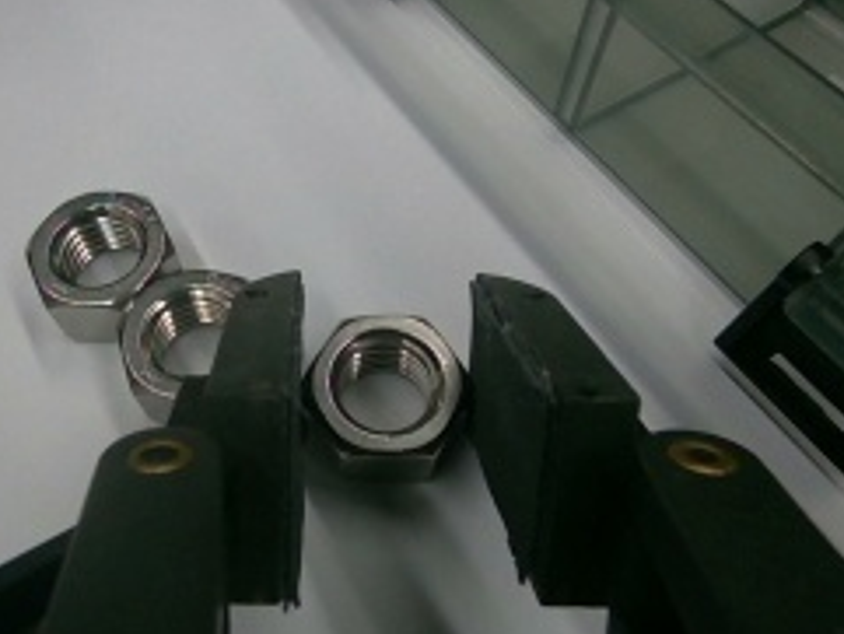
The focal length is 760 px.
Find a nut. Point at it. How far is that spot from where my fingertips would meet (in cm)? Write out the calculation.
Where the fingertips would meet: pixel (384, 334), depth ≈ 11.2 cm
Nut: pixel (106, 222), depth ≈ 12.3 cm
Forward = object depth − fingertip depth = 12.3 − 11.2 = 1.1 cm
Right of the fingertips ≈ -4.4 cm
Down from the fingertips ≈ -1.7 cm
Distance = √(forward² + right² + down²) = √(1.1² + (-4.4)² + (-1.7)²) = 4.8 cm
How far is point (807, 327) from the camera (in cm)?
9.5
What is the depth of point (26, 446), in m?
0.11
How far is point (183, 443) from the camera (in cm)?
6.7
